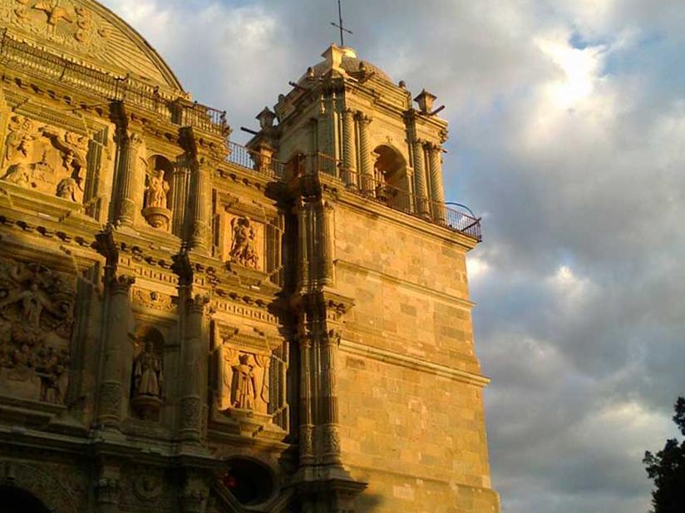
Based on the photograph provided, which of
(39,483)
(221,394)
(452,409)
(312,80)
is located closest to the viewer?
(39,483)

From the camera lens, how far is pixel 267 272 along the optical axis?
20.0m

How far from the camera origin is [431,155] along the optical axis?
975 inches

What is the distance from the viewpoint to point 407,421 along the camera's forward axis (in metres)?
19.6

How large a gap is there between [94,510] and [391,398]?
7.44m

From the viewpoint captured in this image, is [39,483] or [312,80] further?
[312,80]

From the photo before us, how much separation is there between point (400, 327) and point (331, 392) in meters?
3.18

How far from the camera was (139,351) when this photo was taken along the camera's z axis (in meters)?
16.9

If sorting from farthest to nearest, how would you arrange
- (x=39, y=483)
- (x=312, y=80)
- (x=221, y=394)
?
(x=312, y=80) → (x=221, y=394) → (x=39, y=483)

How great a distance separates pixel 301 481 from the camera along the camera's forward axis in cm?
1738

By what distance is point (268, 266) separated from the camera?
20.1 m

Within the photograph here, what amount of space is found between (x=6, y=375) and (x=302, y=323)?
6665mm

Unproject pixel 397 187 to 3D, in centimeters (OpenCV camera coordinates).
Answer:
(159, -199, 2424)

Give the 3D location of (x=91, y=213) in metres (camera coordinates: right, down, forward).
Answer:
(-5.28, -0.91, 17.52)

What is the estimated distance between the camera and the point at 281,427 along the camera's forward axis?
1816cm

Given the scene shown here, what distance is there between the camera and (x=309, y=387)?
18.6 metres

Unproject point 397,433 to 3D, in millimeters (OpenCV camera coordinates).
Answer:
(1275, 4086, 19347)

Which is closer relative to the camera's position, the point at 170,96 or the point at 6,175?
the point at 6,175

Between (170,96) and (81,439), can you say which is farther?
(170,96)

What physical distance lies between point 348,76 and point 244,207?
245 inches

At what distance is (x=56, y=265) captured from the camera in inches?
650

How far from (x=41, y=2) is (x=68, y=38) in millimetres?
1060

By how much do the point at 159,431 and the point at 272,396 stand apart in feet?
10.1
